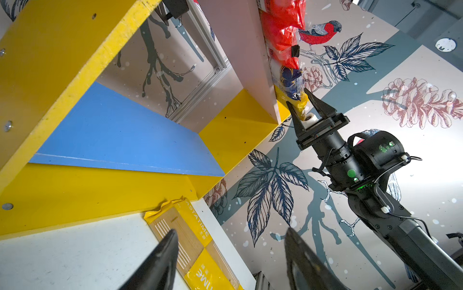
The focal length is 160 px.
Q: When the yellow spaghetti pack seen at (203, 267) is spotted before the red pack seen at (287, 10) during a straight side-to-side glance across the photo, toward which side, right or left, is the glance moving?
A: Right.
Q: If the arm drove the camera straight at either of the red pack seen at (287, 10) or the yellow spaghetti pack seen at (203, 267) at the same speed, which would leave less time to stop before impact?
A: The red pack.
Q: A person faces the camera. To push the yellow spaghetti pack seen at (203, 267) toward the red pack seen at (287, 10), which way should they slide it, their right or left?
A: Left.
